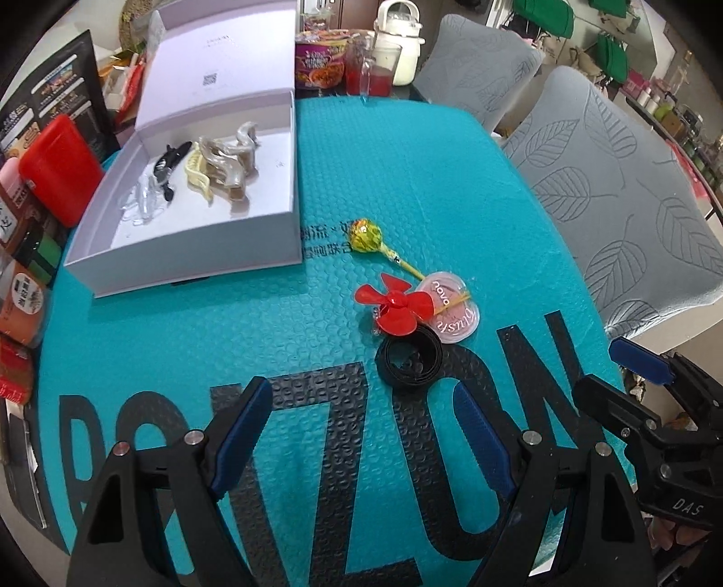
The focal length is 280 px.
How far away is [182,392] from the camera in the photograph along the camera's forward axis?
0.163 m

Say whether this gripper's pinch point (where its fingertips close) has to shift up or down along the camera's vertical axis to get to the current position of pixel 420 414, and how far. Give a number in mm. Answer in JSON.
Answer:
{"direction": "down", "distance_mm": 39}

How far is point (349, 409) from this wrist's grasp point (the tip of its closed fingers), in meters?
0.054

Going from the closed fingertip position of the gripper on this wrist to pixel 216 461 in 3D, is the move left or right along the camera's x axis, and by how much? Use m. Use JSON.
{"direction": "left", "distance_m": 0.041}

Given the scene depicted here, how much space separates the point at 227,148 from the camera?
0.222 meters

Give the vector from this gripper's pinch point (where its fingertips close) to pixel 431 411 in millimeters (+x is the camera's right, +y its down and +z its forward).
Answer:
(50, 38, 46)

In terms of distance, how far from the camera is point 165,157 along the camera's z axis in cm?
23.7

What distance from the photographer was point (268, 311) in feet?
0.646

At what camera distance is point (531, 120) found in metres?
0.335

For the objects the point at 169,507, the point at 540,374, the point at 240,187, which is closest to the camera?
the point at 169,507

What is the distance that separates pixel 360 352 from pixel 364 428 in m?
0.052

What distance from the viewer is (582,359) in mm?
200

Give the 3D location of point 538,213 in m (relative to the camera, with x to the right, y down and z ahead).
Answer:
(0.215, -0.111, 0.270)

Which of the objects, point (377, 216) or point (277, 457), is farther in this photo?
point (377, 216)

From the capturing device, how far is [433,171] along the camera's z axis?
0.926ft

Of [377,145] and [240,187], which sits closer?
[240,187]

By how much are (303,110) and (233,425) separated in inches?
15.49

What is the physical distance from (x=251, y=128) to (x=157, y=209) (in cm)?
13.5

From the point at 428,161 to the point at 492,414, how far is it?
29.4 cm

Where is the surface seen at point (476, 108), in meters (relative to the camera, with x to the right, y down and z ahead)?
(0.282, -0.480, 0.503)

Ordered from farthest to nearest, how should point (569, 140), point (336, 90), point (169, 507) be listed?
1. point (336, 90)
2. point (569, 140)
3. point (169, 507)

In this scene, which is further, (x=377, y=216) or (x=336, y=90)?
(x=336, y=90)

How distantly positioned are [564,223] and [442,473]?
1.313 feet

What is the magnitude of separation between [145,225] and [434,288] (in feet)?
0.952

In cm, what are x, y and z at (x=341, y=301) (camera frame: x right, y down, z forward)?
(-1.3, -0.4, 20.6)

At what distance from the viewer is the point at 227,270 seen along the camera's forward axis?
20.3cm

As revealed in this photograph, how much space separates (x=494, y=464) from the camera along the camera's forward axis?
0.230 feet
